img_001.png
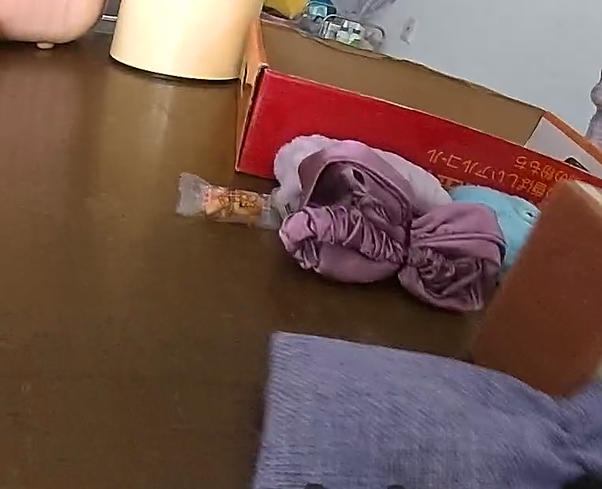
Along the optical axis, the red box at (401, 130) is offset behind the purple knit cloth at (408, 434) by 20 centimetres.
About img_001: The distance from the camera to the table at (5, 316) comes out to 21 centimetres.
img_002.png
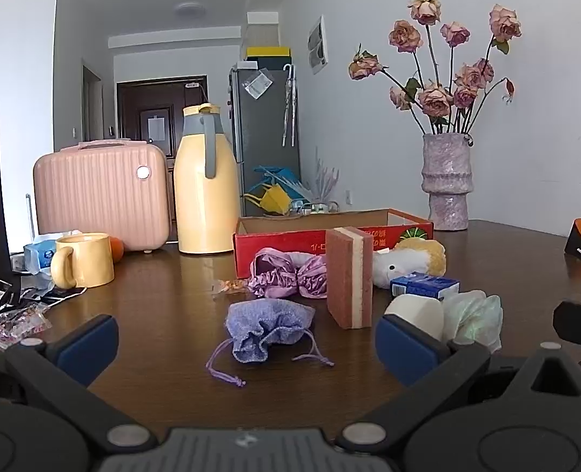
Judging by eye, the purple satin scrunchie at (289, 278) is 52 centimetres from the camera.
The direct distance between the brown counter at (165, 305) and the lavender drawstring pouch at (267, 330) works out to 22 centimetres.
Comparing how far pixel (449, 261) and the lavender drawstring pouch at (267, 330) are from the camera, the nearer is the lavender drawstring pouch at (267, 330).
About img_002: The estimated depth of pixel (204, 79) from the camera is 474 centimetres.
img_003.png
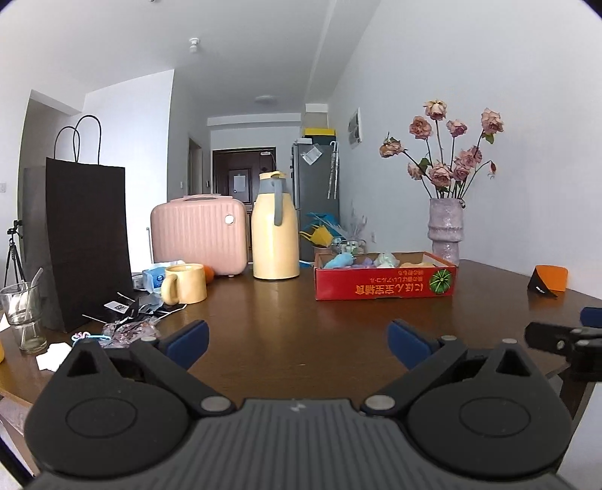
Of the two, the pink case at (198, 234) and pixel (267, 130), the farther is pixel (267, 130).
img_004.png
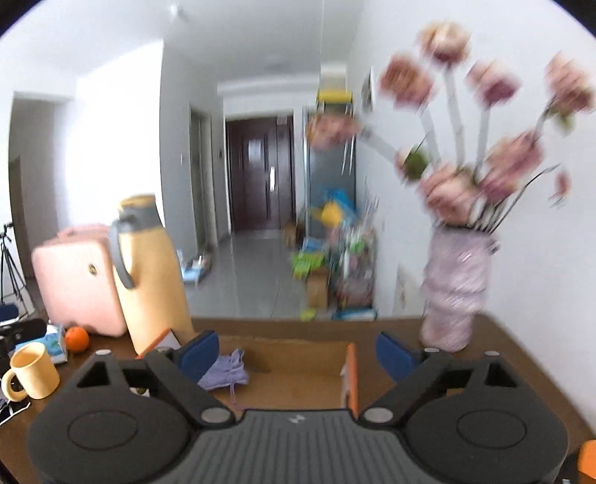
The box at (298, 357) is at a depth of 43 centimetres.
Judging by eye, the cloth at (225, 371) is 40 centimetres from the camera.
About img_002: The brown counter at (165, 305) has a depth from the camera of 50 centimetres.
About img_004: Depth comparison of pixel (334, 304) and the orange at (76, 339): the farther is pixel (334, 304).
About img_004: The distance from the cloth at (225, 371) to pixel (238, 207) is 449 centimetres.
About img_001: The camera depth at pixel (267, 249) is 30 centimetres.
